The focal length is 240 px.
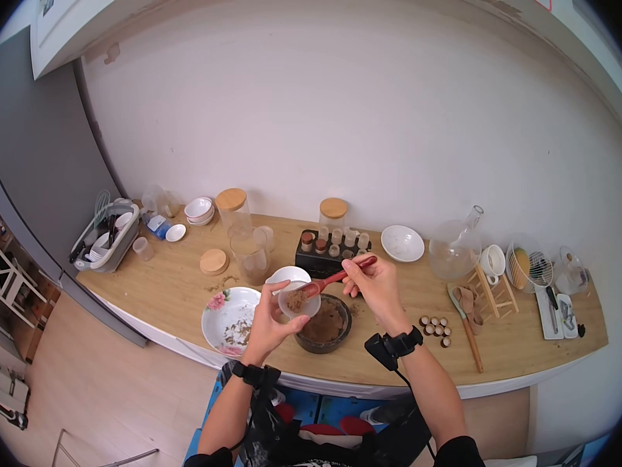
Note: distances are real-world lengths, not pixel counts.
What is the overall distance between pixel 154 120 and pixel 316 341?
2032mm

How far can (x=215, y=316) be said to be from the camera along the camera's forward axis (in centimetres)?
59.7

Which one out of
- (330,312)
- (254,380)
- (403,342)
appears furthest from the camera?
(330,312)

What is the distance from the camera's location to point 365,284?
0.350 meters

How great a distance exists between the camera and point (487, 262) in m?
0.625

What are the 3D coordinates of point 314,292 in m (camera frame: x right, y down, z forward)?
(0.007, 0.102, 0.408)

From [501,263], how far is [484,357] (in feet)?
1.045

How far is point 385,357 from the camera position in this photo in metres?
0.347

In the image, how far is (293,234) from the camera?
32.77 inches

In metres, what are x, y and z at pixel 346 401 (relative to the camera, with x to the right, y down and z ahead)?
(0.170, 0.778, 0.907)

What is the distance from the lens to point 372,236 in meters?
0.765

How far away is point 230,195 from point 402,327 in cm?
62.3

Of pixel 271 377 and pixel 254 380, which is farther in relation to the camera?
pixel 271 377

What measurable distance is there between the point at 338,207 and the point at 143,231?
77.7 cm

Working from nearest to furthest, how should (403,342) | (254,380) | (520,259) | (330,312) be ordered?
(403,342) → (254,380) → (330,312) → (520,259)

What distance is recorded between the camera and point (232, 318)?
604 mm

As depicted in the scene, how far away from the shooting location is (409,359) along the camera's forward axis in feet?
1.020

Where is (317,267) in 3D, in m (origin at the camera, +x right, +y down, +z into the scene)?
(0.018, 0.096, 0.682)

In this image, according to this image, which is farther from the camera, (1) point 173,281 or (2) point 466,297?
(1) point 173,281

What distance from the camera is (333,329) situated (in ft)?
1.790

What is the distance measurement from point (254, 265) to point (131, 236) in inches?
22.28

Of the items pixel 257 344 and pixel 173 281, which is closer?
pixel 257 344

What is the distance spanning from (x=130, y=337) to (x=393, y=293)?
4.747 ft
